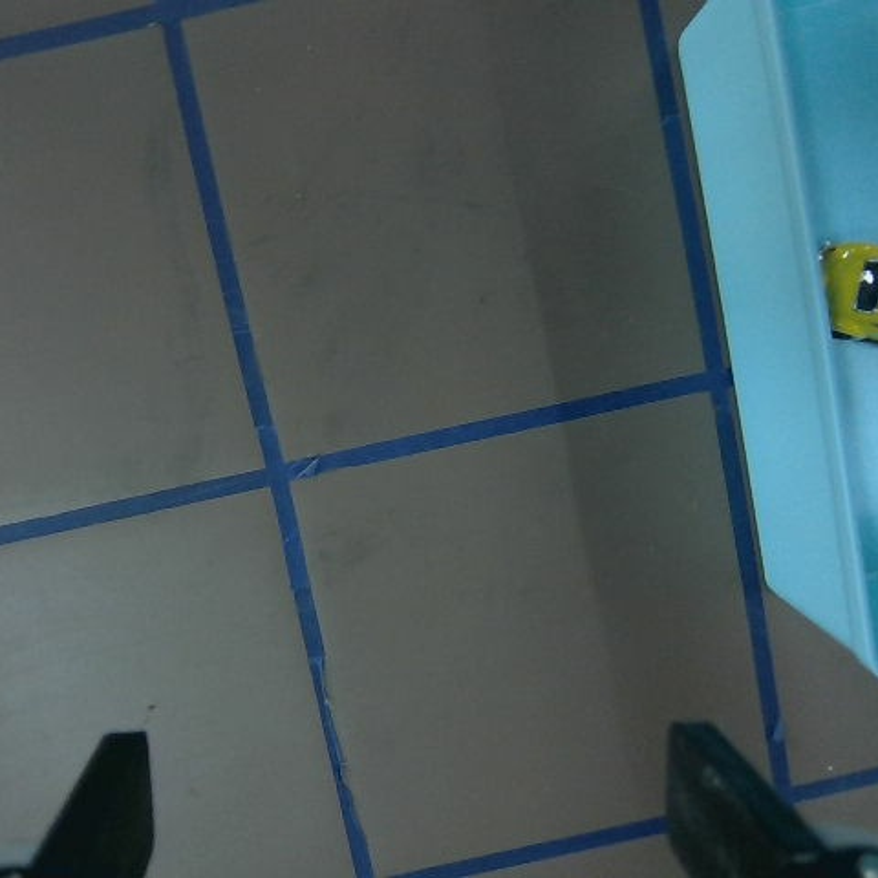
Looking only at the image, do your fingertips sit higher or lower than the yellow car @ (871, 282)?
lower

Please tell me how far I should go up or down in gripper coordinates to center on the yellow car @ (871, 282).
10.6 cm up

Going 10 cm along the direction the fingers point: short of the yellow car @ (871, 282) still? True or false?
true

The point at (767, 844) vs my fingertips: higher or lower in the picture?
lower

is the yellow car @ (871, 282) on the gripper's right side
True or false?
true

